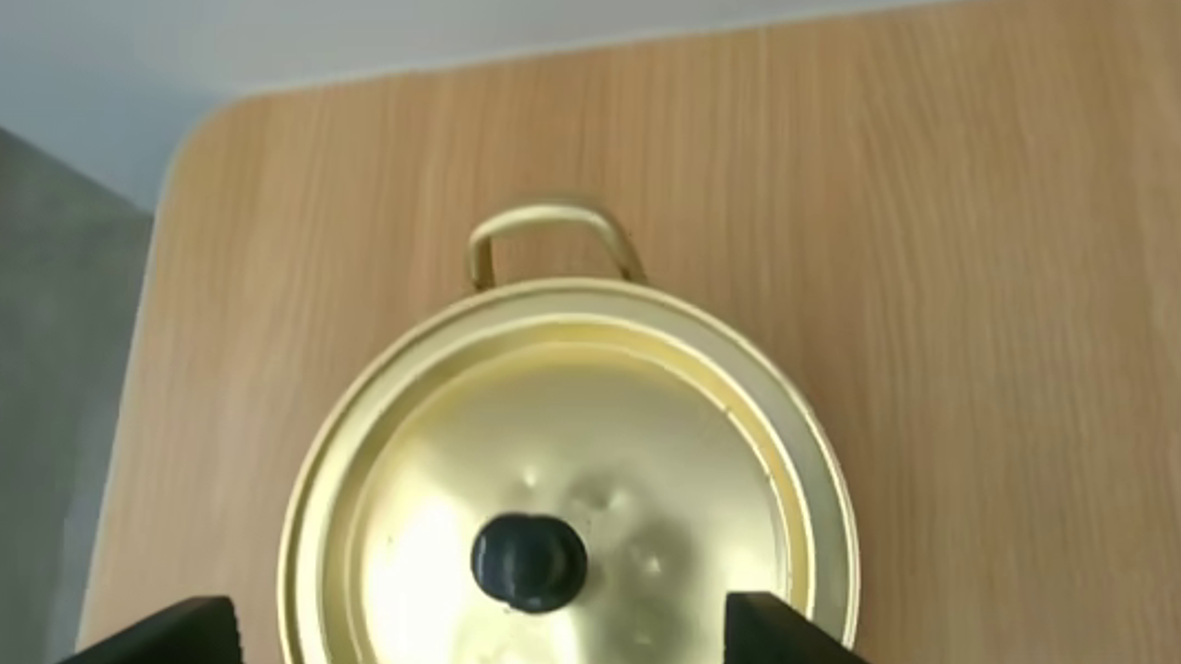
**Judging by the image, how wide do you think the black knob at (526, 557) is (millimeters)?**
32 mm

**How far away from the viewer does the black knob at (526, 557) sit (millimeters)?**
220 mm

